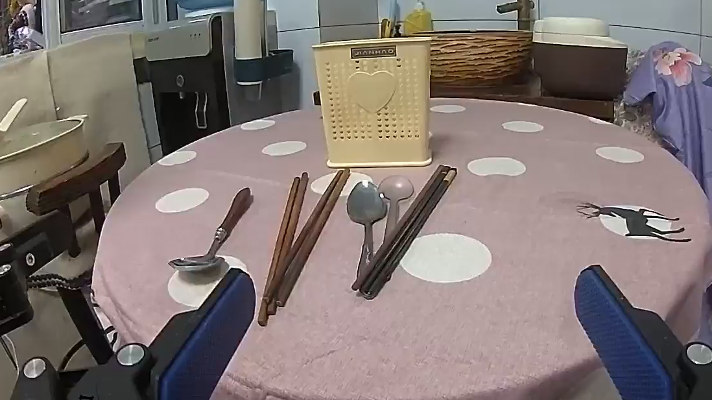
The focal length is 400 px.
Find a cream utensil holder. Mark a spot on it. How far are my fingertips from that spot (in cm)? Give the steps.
Where the fingertips would meet: pixel (417, 266), depth ≈ 12.9 cm
Cream utensil holder: pixel (375, 84), depth ≈ 45.9 cm
Forward = object depth − fingertip depth = 45.9 − 12.9 = 33.0 cm
Right of the fingertips ≈ -4.6 cm
Down from the fingertips ≈ -12.0 cm
Distance = √(forward² + right² + down²) = √(33.0² + (-4.6)² + (-12.0)²) = 35.4 cm
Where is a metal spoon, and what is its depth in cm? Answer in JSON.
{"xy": [191, 263], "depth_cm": 27.1}
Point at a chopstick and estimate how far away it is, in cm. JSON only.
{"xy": [371, 286], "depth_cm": 26.1}
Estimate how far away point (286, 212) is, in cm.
36.9
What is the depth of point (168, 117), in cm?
104.5
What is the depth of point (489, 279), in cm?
26.9
